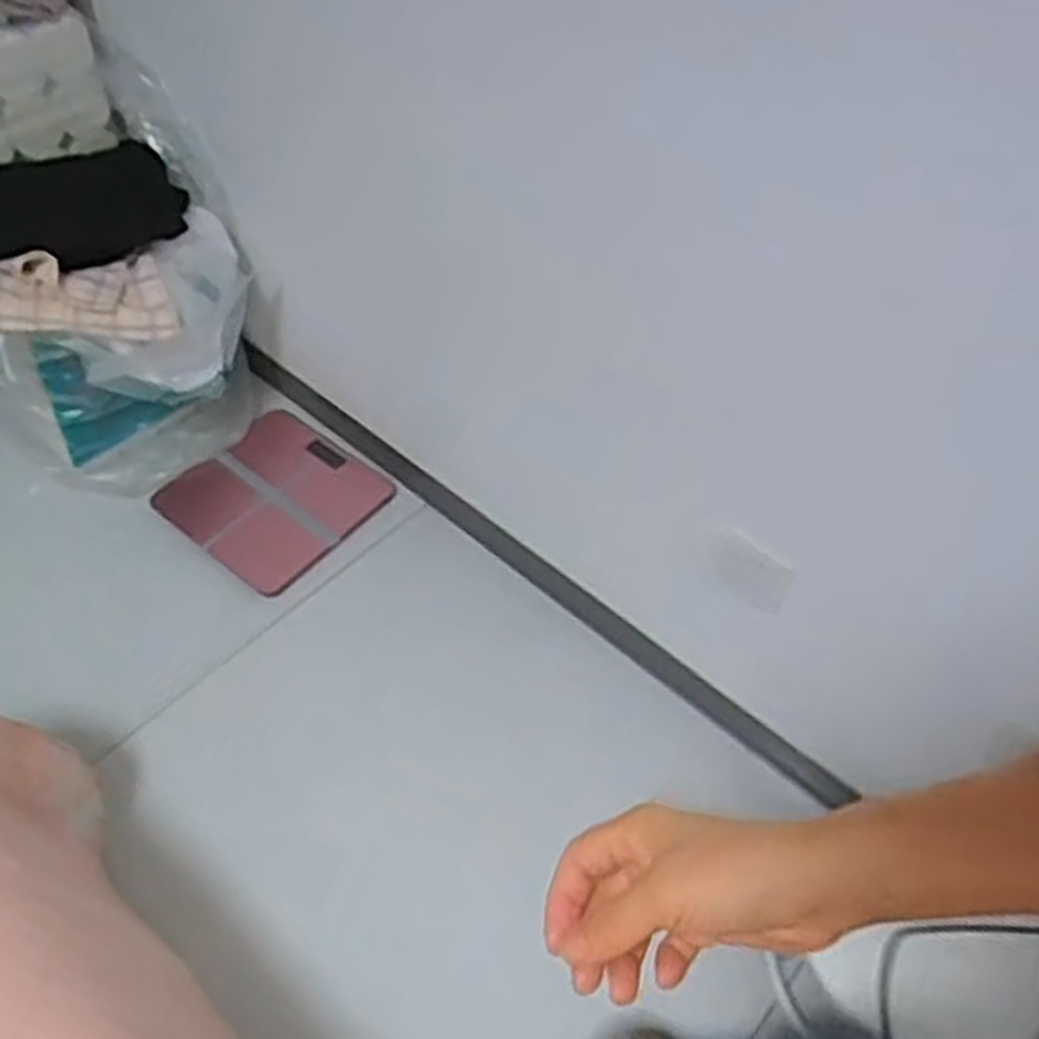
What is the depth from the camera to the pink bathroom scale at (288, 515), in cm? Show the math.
Edges: (152, 504), (395, 492)
Actual size across the view ≈ 37.1 cm
Size in pixels = √((395 − 152)² + (504 − 492)²) = 243 px
Focal length ≈ 1010 px
Depth = focal length × actual size / size in pixels = 1010 × 37.1 / 243 = 154.2 cm
